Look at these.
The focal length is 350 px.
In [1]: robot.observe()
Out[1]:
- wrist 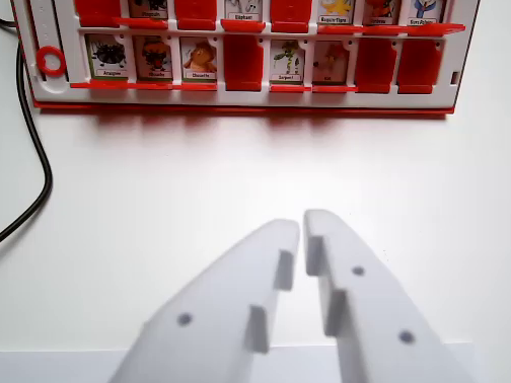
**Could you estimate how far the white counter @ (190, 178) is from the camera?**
Close to 24.6 centimeters.

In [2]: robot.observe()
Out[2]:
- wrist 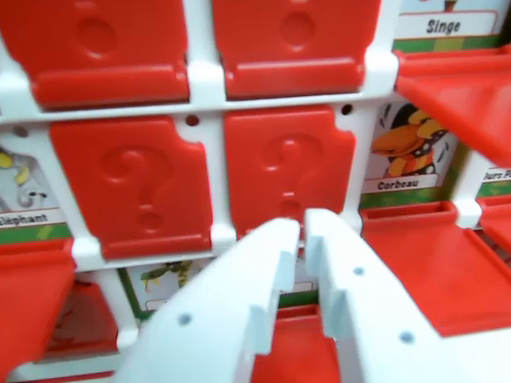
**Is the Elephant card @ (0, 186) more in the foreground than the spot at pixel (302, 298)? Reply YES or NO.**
YES.

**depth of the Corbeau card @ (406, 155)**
About 8.6 centimeters.

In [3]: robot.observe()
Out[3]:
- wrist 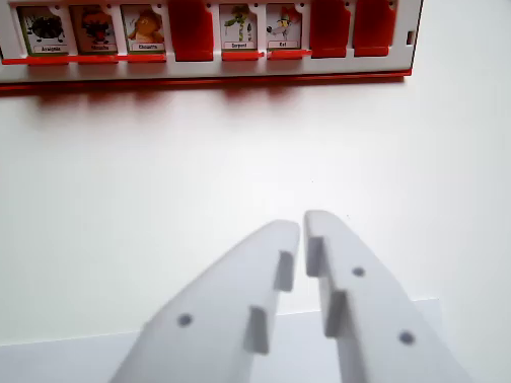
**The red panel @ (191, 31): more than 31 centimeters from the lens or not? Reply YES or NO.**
NO.

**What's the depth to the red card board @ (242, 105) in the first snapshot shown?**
I'd estimate 26.0 centimeters.

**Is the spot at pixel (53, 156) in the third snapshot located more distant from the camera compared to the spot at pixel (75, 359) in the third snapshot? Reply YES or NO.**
YES.

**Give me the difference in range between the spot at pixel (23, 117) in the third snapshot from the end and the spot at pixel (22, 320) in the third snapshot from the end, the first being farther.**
Depth difference is 5.5 centimeters.

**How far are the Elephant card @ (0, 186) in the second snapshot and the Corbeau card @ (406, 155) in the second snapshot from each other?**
The distance is about 9.4 centimeters.

